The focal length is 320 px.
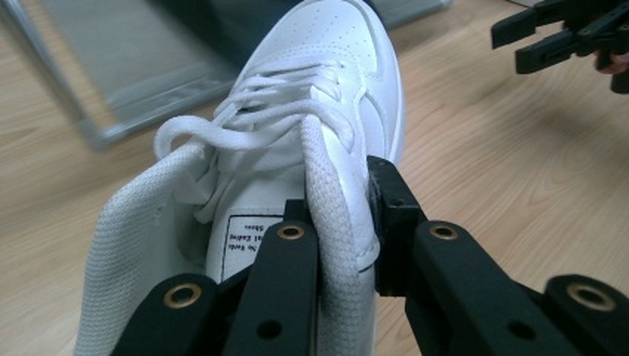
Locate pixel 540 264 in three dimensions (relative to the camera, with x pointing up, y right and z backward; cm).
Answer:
(-7.3, 19.1, -27.0)

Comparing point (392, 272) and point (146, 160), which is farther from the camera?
point (146, 160)

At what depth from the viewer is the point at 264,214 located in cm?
11.2

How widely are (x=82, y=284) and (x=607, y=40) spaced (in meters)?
0.41

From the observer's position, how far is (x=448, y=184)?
0.963 feet

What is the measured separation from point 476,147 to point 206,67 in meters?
0.28

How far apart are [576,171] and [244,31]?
14.86 inches

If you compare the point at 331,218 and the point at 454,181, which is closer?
the point at 331,218

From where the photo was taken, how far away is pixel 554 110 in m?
0.38

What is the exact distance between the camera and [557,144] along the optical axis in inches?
13.85

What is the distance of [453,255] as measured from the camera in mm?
67

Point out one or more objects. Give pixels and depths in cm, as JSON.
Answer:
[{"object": "sneaker", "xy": [334, 200], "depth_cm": 8.0}]

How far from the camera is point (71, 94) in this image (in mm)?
256

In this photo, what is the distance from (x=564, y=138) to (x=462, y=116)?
126mm

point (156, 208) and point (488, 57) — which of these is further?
point (488, 57)

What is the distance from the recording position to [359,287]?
76 mm

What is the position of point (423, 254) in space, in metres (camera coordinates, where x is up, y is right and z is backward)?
(-0.017, 0.024, -0.070)

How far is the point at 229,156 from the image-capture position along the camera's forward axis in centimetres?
12.3
